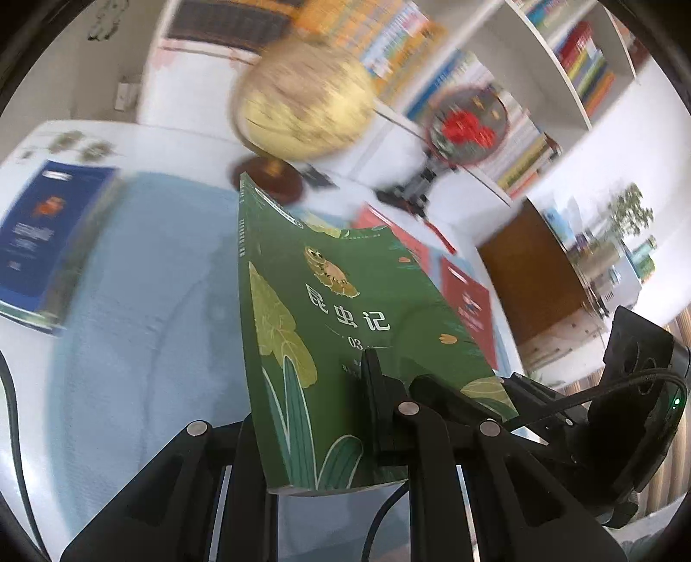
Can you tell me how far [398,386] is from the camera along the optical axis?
97mm

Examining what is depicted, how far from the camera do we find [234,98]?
0.251 meters

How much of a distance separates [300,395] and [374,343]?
0.234 feet

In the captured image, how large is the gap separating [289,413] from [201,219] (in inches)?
12.08

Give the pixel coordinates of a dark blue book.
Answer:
[43,234]

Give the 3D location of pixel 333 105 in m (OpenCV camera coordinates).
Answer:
(-0.010, -0.205, 0.247)

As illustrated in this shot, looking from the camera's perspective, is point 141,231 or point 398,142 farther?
point 398,142

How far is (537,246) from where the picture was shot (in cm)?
61.0

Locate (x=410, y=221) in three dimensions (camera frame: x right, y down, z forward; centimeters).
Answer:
(15.9, -15.7, 59.7)

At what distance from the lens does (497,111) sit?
392mm

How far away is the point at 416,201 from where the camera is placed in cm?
61.3

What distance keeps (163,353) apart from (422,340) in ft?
0.732

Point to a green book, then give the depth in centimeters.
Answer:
(341, 342), 13.2 centimeters

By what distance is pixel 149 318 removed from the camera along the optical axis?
0.686 feet

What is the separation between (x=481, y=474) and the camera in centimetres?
5.2

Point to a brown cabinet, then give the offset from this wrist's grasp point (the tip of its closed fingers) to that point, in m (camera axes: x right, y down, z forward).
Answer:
[531, 268], offset (0.540, -0.092, 0.488)

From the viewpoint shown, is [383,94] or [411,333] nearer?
[411,333]

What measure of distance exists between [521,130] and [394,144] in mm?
381

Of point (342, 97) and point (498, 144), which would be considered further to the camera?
point (498, 144)

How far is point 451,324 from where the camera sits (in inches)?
6.89
